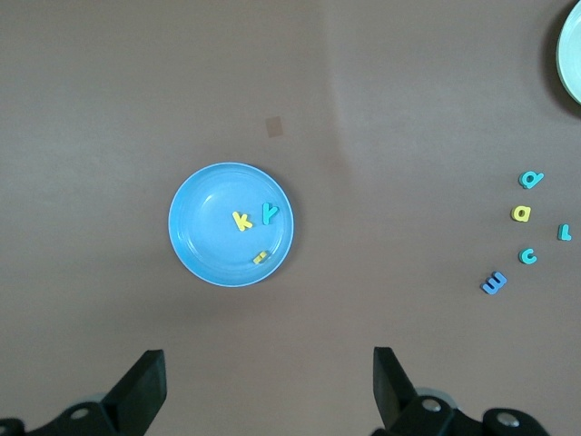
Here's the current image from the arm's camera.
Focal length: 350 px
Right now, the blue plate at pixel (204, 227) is 17.0 in from the gripper tips.
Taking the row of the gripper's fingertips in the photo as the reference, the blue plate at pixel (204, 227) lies above it.
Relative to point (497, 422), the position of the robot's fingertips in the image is higher.
